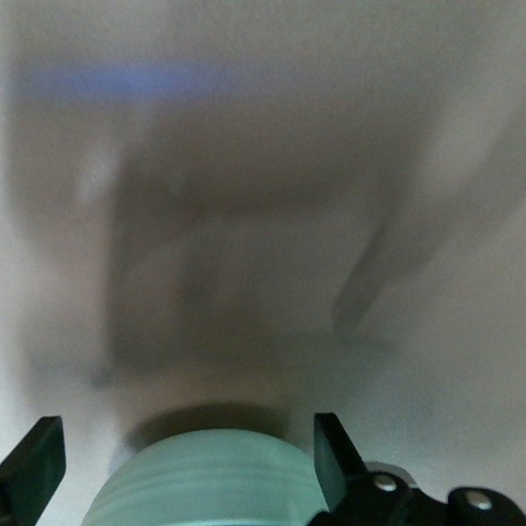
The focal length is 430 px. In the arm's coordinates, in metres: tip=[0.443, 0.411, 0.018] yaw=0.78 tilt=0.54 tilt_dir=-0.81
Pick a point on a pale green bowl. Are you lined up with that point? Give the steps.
Pale green bowl: pixel (217, 477)
Going straight down, the gripper lands at: (190, 419)
Error right in the image ≈ 0.011 m
Error up in the image ≈ -0.008 m
Image right, in the arm's axes = (cos(yaw), sin(yaw)) = (cos(0.78), sin(0.78)) = (0.711, 0.703)
Image up, in the arm's axes = (-sin(yaw), cos(yaw)) = (-0.703, 0.711)
Move = error right × image right + error up × image up = 0.011 × (0.711, 0.703) + (-0.008) × (-0.703, 0.711) = (0.013, 0.002) m
New position = tip + move = (0.443, 0.411) + (0.013, 0.002) = (0.456, 0.413) m
Length of the move = √(0.013² + 0.002²) = 0.013 m
Lined up (within 0.02 m)? 0.013 < 0.02, so yes
